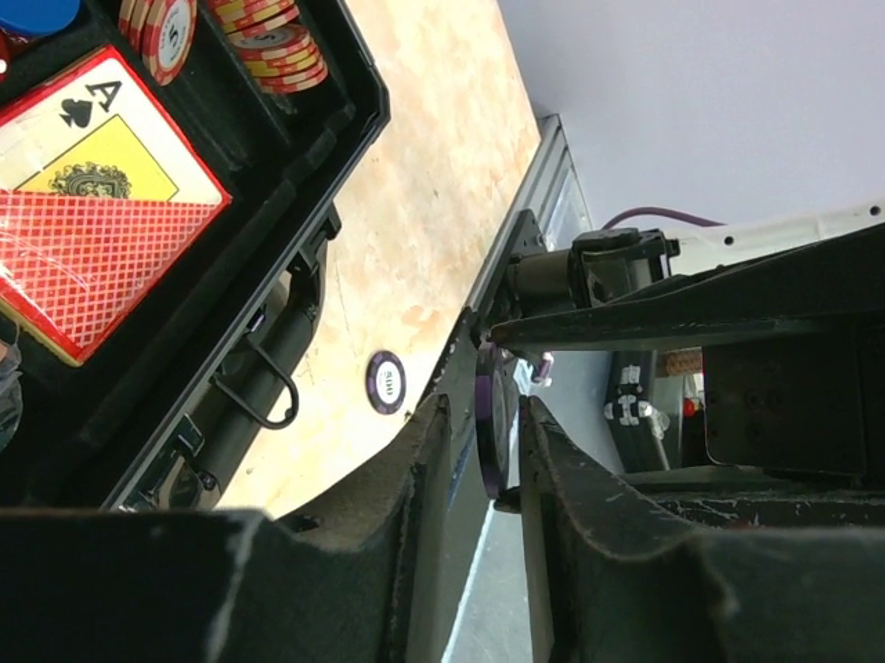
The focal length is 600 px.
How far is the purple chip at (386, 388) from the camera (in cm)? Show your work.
Physical size ≈ 3.9 cm
Edge pixels: (386, 351), (386, 413)
Size in the image = 413 − 351 = 62 px
Depth = focal length × physical size / size in the image = 600 × 3.9 / 62 = 37.7 cm
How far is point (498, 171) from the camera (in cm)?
58.2
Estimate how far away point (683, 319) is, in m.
0.138
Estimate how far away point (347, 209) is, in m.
0.360
